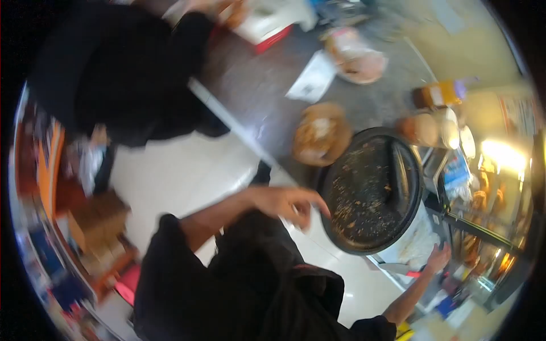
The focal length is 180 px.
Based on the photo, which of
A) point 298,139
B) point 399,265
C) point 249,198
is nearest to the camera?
point 249,198

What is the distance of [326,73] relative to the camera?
0.411 meters

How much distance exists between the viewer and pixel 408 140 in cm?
40.5

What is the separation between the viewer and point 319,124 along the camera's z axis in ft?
1.316

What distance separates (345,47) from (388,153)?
32.7 cm

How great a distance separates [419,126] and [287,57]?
1.398 feet

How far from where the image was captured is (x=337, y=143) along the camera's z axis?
1.341 feet

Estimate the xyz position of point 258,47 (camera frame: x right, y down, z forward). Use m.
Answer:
(-0.055, -0.357, 0.402)

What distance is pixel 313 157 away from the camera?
1.354 ft

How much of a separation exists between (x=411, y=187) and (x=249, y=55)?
642 millimetres

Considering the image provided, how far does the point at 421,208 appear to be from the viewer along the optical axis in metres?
0.548

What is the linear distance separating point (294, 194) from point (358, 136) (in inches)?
9.96

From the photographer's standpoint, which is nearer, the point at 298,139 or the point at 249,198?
the point at 249,198

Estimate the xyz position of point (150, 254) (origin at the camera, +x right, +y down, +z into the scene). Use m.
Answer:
(-0.235, 0.151, 0.232)

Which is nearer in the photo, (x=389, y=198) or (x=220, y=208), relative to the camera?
(x=220, y=208)

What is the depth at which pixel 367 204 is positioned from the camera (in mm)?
457

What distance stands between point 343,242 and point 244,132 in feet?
1.323

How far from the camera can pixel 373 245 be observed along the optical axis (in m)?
0.463

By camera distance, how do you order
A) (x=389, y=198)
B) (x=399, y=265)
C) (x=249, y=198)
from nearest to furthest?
1. (x=249, y=198)
2. (x=389, y=198)
3. (x=399, y=265)

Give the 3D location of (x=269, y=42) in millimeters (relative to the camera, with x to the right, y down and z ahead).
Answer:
(-24, -374, 398)

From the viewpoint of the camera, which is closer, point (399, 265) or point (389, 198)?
point (389, 198)

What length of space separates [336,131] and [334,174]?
10.7 centimetres

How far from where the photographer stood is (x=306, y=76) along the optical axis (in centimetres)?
40.9
